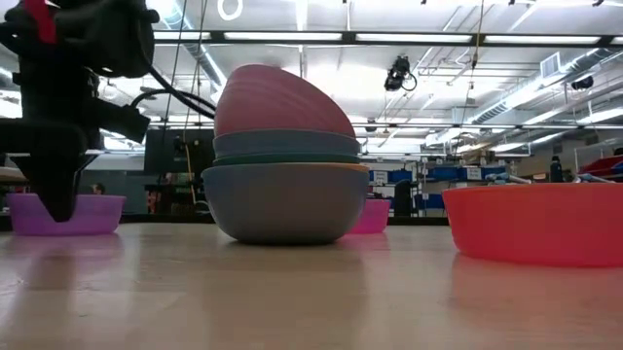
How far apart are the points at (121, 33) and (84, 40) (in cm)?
3.1
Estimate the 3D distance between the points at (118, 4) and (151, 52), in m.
0.046
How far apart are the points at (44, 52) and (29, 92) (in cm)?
4.0
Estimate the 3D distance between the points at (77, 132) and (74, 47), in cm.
8.4
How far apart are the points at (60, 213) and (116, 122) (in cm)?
10.9
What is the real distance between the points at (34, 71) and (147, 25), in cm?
11.3
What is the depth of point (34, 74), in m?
0.300
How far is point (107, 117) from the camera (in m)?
0.331
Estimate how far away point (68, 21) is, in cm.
27.9
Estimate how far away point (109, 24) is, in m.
0.272
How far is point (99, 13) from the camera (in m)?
0.267
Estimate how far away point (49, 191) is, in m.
0.316
